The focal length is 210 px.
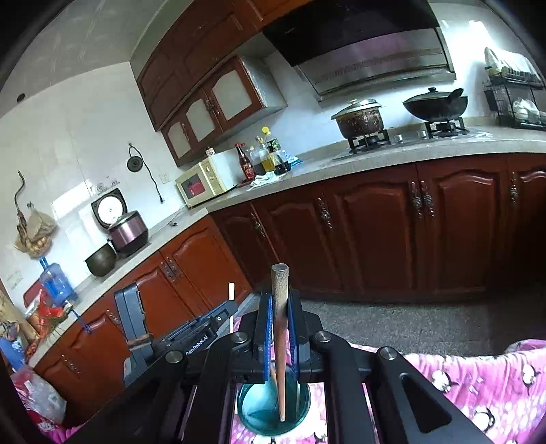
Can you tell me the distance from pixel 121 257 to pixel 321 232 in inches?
47.65

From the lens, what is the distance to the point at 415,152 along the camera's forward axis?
0.545 metres

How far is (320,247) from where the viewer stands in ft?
3.386

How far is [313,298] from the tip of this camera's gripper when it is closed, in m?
1.242

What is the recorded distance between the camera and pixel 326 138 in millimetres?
1216

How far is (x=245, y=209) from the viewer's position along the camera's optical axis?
1146 mm

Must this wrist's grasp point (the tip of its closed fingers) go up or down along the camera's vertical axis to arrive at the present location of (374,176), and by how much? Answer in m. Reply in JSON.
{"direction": "up", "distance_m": 0.285}

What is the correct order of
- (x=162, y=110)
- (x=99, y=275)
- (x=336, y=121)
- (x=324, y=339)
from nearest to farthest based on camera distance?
(x=324, y=339), (x=336, y=121), (x=99, y=275), (x=162, y=110)

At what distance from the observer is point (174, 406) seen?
49mm

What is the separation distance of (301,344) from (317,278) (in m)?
1.130

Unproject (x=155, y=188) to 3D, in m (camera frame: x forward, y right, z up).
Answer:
(1.527, -1.008, 0.461)

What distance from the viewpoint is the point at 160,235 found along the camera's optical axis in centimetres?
110.8

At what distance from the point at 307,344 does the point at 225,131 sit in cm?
145.2

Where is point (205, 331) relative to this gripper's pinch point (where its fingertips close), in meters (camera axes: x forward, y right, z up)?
(0.070, -0.075, -0.056)

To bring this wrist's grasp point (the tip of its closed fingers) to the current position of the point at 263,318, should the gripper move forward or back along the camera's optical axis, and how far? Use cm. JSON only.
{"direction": "back", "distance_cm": 3.2}

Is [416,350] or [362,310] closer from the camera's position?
[416,350]

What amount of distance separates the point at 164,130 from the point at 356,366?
207.0cm

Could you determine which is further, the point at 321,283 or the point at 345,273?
the point at 321,283

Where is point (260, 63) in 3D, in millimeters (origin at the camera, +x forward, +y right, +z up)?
(1031, -96, 1204)

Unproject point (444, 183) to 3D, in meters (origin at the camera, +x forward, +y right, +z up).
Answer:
(0.549, 0.604, 0.211)

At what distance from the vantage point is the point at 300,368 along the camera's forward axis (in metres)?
0.071

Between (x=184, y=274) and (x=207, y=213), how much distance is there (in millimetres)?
420

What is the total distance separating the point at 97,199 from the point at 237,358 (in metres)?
1.600

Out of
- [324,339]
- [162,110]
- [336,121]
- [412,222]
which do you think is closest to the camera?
[324,339]

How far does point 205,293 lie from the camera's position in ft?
4.196

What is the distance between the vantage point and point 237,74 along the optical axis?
96.1 centimetres

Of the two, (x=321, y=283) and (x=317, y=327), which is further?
(x=321, y=283)
